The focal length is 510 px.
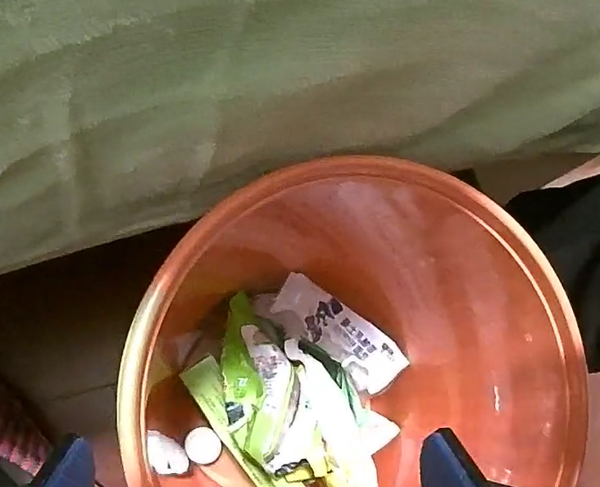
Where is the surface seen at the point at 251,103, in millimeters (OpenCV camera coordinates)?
(-15, -45, 157)

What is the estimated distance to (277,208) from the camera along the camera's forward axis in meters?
0.234

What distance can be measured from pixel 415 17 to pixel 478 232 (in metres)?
0.137

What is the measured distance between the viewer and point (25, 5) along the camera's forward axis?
0.086 metres

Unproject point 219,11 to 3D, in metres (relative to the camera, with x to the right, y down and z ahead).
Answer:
(-0.018, -0.057, 0.113)

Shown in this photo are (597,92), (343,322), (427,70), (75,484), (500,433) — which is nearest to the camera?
(75,484)

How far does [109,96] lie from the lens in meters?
0.127

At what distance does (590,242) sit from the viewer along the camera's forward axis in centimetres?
27.9

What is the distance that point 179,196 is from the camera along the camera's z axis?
0.202 metres

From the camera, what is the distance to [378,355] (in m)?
0.344

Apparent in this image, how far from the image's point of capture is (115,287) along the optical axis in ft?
1.419

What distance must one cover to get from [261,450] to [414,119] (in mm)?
226

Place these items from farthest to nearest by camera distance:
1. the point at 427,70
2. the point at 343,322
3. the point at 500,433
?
the point at 343,322, the point at 500,433, the point at 427,70

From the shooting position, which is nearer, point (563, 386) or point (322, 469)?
point (563, 386)

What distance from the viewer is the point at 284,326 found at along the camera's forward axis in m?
0.345

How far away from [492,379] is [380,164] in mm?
157

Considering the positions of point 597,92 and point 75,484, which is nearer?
point 75,484

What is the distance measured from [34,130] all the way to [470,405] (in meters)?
0.292

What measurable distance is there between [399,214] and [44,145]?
0.182m

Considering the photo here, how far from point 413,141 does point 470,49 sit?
6.4 cm

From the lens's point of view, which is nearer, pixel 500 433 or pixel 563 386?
pixel 563 386

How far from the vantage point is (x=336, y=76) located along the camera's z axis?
0.158 meters

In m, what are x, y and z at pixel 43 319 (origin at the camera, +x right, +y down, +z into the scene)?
(-0.226, 0.063, 0.403)
